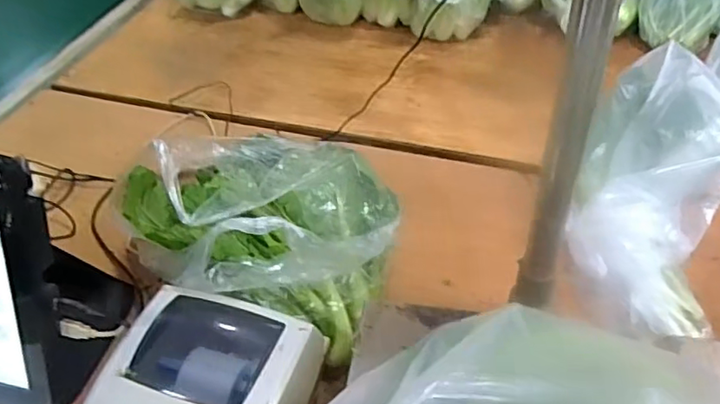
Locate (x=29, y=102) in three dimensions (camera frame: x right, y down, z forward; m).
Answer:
(-0.554, -0.166, 1.008)

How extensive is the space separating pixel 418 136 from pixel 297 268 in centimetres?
43.3

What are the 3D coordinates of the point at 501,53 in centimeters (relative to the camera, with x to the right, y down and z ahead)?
(27.3, -28.7, 116.1)

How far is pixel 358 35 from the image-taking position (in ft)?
3.918

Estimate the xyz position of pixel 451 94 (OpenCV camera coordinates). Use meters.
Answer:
(0.162, -0.192, 1.068)

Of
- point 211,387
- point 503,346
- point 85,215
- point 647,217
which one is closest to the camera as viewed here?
point 503,346

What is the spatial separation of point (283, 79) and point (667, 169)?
0.657 metres

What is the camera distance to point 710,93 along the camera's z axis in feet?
2.642

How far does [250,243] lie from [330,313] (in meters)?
0.122

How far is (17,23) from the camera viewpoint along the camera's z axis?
49.71 inches

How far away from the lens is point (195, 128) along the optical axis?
0.989m

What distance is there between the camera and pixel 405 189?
3.131ft

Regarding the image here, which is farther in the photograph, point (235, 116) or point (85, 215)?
point (235, 116)

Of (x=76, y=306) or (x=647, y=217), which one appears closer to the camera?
(x=76, y=306)

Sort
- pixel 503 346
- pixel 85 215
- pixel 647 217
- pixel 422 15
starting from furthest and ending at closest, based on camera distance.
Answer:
1. pixel 422 15
2. pixel 85 215
3. pixel 647 217
4. pixel 503 346

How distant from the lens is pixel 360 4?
1158 millimetres

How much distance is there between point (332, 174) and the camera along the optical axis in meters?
0.763

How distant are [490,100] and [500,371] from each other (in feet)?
2.407

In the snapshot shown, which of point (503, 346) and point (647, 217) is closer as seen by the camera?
point (503, 346)

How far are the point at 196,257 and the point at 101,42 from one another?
774 mm

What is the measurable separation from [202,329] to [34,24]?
1024 mm

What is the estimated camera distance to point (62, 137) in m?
0.940

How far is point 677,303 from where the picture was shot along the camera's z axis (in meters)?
0.714
